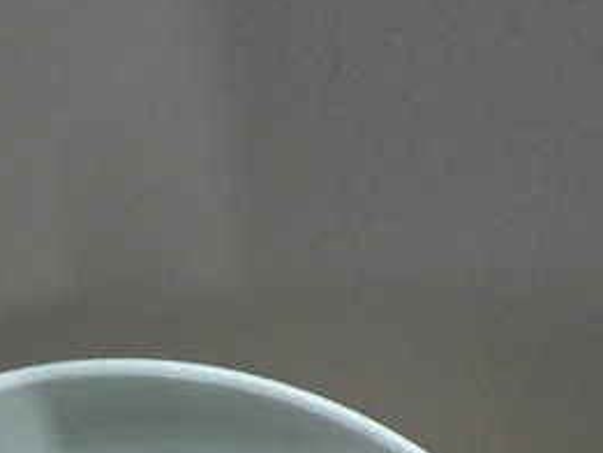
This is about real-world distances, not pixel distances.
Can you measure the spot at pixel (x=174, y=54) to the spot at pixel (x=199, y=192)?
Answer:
2.9 cm
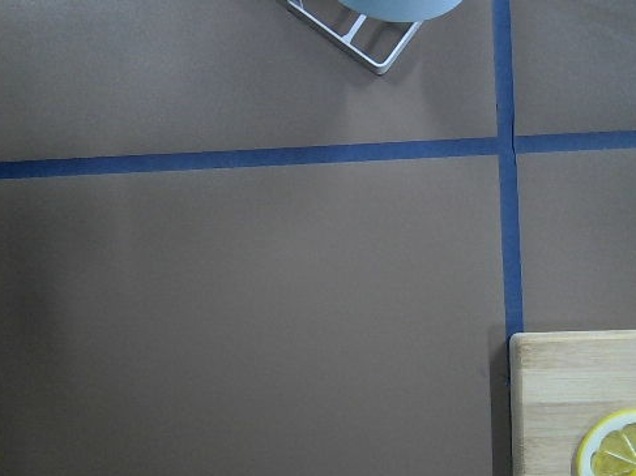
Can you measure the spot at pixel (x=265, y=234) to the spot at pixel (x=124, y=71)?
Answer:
12.4 cm
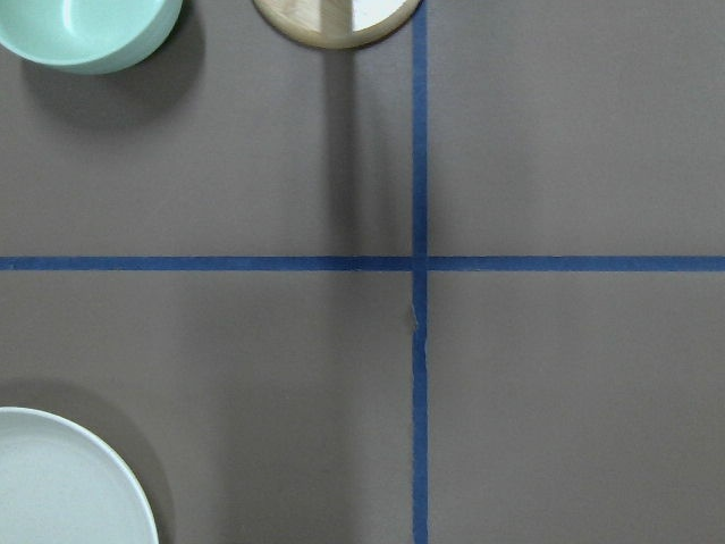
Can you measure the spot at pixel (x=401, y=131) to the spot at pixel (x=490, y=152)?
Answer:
6.2 cm
